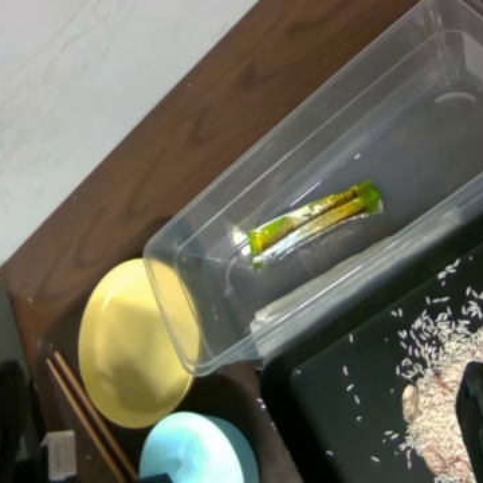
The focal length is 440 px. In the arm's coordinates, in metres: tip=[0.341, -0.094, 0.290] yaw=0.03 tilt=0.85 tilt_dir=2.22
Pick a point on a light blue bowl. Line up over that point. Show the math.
Light blue bowl: at (197, 450)
Spot straight below the gripper: (448, 359)
Error right in the picture: about -0.227 m
Error up in the picture: about -0.090 m
Picture right, in the arm's axes = (cos(yaw), sin(yaw)) = (cos(0.03), sin(0.03)) = (1.000, 0.030)
Picture up, in the arm's axes = (-sin(yaw), cos(yaw)) = (-0.030, 1.000)
Move = error right * picture right + error up * picture up = -0.227 * (1.000, 0.030) + (-0.090) * (-0.030, 1.000) = (-0.224, -0.097) m
New position = tip + move = (0.341, -0.094) + (-0.224, -0.097) = (0.117, -0.191) m
Length of the move = sqrt((-0.224)^2 + (-0.097)^2) = 0.244 m
Lined up to begin with (within 0.02 m)? 0.244 >= 0.02, so no
